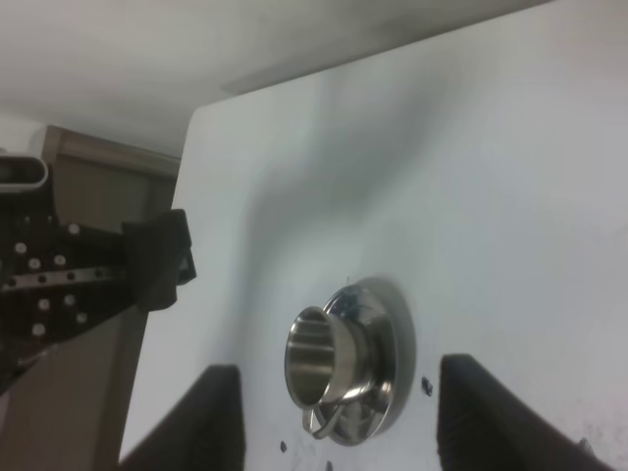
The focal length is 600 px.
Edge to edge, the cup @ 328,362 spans 0.06 meters.
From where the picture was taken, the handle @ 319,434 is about 0.35 meters away.
